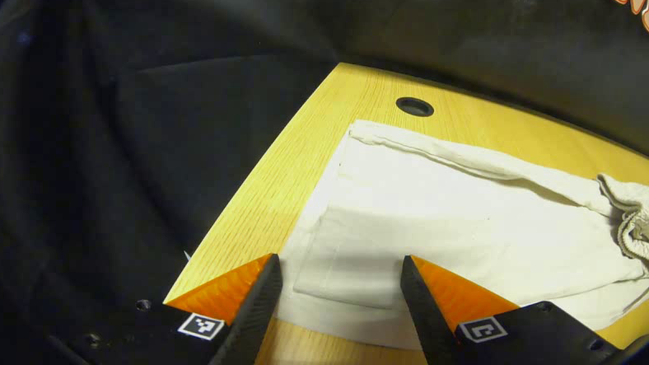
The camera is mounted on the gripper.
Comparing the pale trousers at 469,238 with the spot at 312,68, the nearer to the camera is the pale trousers at 469,238.
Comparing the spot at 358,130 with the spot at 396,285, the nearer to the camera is the spot at 396,285.
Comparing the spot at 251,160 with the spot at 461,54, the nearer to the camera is the spot at 461,54.
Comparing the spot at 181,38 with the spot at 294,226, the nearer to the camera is the spot at 294,226.
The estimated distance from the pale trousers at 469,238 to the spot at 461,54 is 33 cm.
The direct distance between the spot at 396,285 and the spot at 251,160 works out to 46 cm.
